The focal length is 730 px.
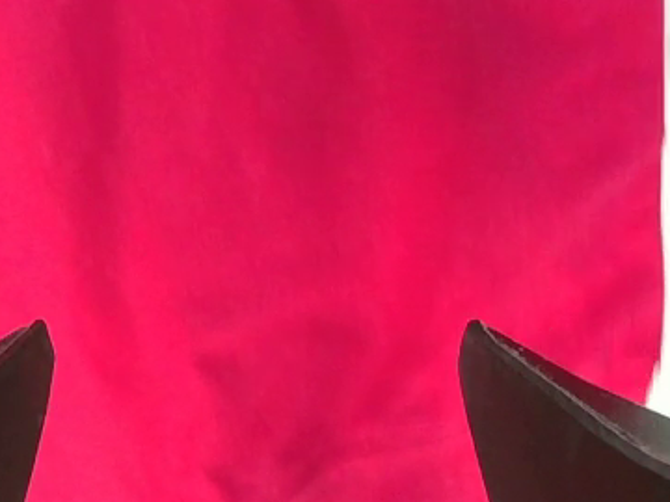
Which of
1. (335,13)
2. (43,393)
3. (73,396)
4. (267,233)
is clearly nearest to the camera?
(43,393)

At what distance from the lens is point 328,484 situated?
10.32 inches

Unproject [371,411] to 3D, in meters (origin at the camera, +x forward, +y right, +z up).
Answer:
(0.252, 0.012, -0.055)

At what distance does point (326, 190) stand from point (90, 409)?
4.68 inches

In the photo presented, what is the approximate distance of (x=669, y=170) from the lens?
0.223 meters

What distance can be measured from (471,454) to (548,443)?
153mm

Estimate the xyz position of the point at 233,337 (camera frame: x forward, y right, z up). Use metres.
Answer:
(0.244, -0.034, -0.029)

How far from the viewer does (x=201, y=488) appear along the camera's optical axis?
26.5cm

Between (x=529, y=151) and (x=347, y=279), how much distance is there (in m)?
0.067

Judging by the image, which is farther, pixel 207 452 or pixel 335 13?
pixel 207 452

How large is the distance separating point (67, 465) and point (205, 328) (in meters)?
0.082

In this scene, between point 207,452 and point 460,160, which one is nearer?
point 460,160

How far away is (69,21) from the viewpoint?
0.212 metres

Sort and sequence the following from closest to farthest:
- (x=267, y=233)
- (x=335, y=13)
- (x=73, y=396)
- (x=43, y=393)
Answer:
(x=43, y=393)
(x=335, y=13)
(x=267, y=233)
(x=73, y=396)

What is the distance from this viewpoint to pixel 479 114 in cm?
21.7

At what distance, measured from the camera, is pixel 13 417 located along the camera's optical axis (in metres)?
0.123

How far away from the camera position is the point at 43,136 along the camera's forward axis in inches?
8.84

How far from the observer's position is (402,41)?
212mm

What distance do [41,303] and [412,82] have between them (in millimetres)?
145

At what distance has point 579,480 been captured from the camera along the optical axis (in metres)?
0.099

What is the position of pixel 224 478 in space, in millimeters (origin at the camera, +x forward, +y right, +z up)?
(263, -41, -83)

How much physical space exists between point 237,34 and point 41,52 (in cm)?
6.2

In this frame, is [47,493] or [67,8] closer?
[67,8]
